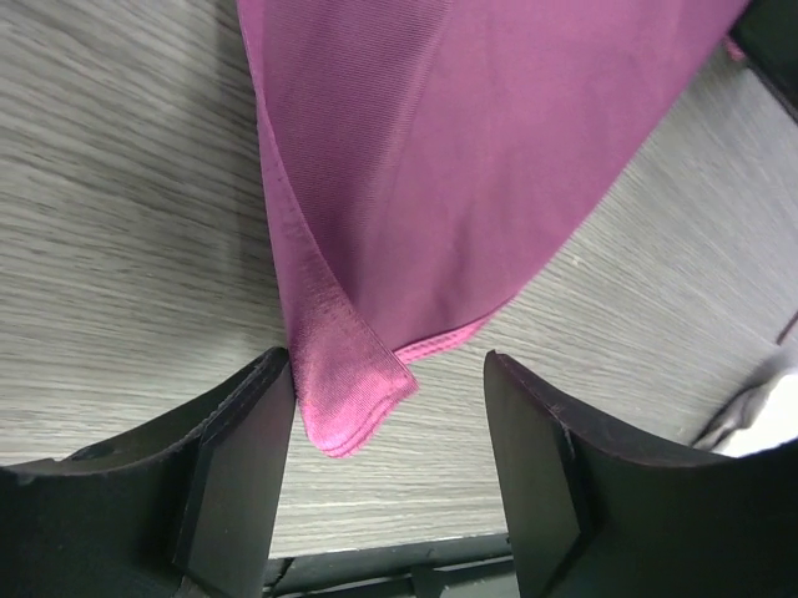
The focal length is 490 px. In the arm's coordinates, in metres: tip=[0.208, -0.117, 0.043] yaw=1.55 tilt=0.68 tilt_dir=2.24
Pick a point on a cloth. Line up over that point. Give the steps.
Cloth: at (444, 136)
Spot straight below the gripper: (363, 338)
Error right in the image ~ 0.042 m
Error up in the image ~ 0.059 m
Image right, in the arm's axes = (cos(yaw), sin(yaw)) = (cos(1.55), sin(1.55)) = (0.021, 1.000)
Image up, in the arm's axes = (-sin(yaw), cos(yaw)) = (-1.000, 0.021)
Move = error right * image right + error up * image up = 0.042 * (0.021, 1.000) + 0.059 * (-1.000, 0.021) = (-0.058, 0.043) m
Goal = tip + move = (0.208, -0.117) + (-0.058, 0.043) = (0.150, -0.074) m
Distance to move = sqrt((-0.058)**2 + 0.043**2) = 0.072 m
Lined up already (within 0.02 m)? 0.072 >= 0.02, so no
